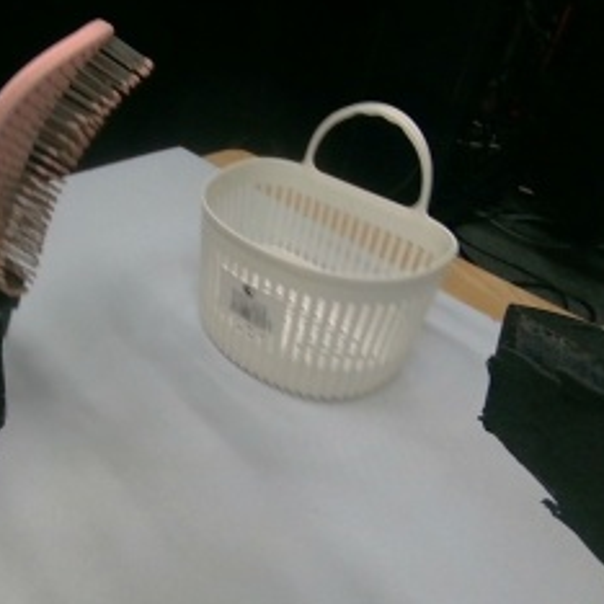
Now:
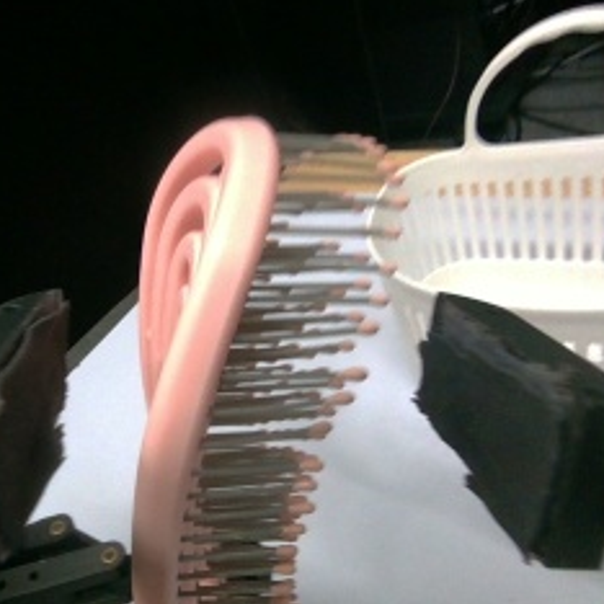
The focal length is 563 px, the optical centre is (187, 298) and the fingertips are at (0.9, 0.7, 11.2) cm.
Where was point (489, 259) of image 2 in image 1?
[281, 249]
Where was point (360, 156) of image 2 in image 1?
[126, 53]
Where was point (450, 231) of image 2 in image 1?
[265, 220]
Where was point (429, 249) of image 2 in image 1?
[254, 232]
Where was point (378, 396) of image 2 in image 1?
[170, 302]
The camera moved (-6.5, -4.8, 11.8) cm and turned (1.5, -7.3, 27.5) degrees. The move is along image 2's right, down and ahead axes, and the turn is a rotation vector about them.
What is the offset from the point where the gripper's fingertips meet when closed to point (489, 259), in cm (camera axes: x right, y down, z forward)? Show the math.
In image 1: (281, 249)
Lens distortion: small
With the camera's turn undone = (281, 249) rotated by (-1.5, 7.3, -27.5) degrees = (323, 206)
Parallax in x = 323 - 489 = -166 px
Pixels from centre = 323 - 187 = 136 px
Depth = (focal length · move right - pixels from centre · move ahead) / parallax = (563 · (-6.5) - 136 · 11.8) / (-166) = (-3659.5 - 1604.8) / (-166) = -5264.3 / (-166) = 31.7 cm
Right of the camera = (x - centre x) · depth / focal length = (489 - 187) · 31.7 / 563 = 17.0 cm
Down from the camera = (y - centre y) · depth / focal length = (259 - 298) · 31.7 / 563 = -2.2 cm
From the fingertips = (right, down, depth) - fingertips = (17.0, -2.2, 31.7) - (0.9, 0.7, 11.2) = (16.1, -2.9, 20.5) cm
Between the fingers? no
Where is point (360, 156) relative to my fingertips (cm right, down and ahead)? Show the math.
In image 1: (126, 53)
Lens distortion: small
With the camera's turn undone = (126, 53) rotated by (-1.5, 7.3, -27.5) degrees = (96, 111)
Parallax in x = 96 - 360 = -264 px
Pixels from centre = 96 - 187 = -91 px
Depth = (focal length · move right - pixels from centre · move ahead) / parallax = (563 · (-6.5) - (-91) · 11.8) / (-264) = (-3659.5 - (-1073.8)) / (-264) = -2585.7 / (-264) = 9.8 cm
Right of the camera = (x - centre x) · depth / focal length = (360 - 187) · 9.8 / 563 = 3.0 cm
Down from the camera = (y - centre y) · depth / focal length = (156 - 298) · 9.8 / 563 = -2.5 cm
From the fingertips = (right, down, depth) - fingertips = (3.0, -2.5, 9.8) - (0.9, 0.7, 11.2) = (2.1, -3.2, -1.4) cm
Between the fingers? no
